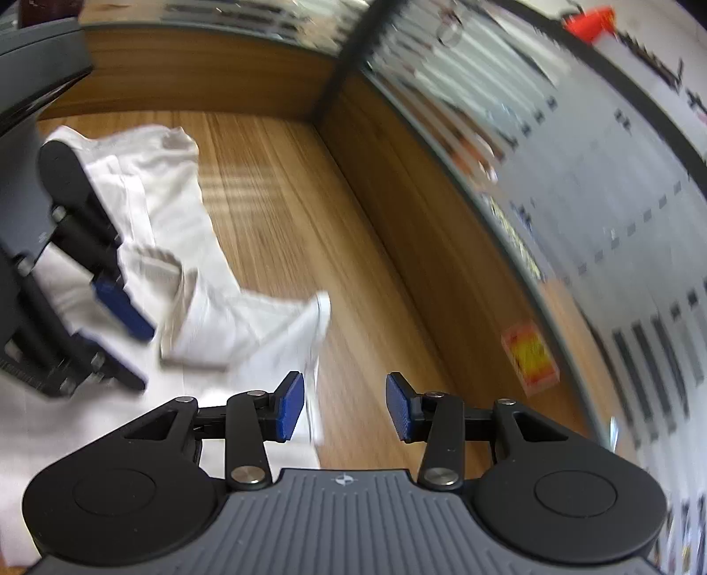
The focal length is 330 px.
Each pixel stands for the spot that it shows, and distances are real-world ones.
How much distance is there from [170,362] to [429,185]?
308mm

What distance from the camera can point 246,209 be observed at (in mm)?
347

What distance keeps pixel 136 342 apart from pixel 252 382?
3.92 inches

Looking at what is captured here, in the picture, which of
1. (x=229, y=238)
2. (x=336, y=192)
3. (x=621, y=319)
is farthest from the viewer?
(x=336, y=192)

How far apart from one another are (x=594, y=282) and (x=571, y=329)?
48mm

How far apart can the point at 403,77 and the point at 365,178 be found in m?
0.15

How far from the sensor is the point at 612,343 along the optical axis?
8.32 inches

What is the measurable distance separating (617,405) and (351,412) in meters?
0.25

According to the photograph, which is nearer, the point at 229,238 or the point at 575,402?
the point at 575,402

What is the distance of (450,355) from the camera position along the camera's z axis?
342 mm

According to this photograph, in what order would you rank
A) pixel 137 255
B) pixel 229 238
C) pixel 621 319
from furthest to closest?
pixel 229 238
pixel 137 255
pixel 621 319

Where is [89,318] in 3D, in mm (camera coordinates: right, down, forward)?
(-205, 16, 205)

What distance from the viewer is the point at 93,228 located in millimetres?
145

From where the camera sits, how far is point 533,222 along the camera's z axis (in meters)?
0.27

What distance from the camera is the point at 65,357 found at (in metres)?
0.11

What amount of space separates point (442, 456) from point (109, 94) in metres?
0.51

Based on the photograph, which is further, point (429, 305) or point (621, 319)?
point (429, 305)

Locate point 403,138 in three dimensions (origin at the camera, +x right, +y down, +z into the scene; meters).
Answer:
(0.071, -0.192, 0.359)

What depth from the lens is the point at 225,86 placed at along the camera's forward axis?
384 millimetres

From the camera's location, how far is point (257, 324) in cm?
27.6

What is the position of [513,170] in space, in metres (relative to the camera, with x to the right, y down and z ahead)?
(0.165, -0.125, 0.273)

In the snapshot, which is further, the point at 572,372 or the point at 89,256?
the point at 572,372

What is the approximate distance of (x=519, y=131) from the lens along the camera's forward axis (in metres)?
0.26
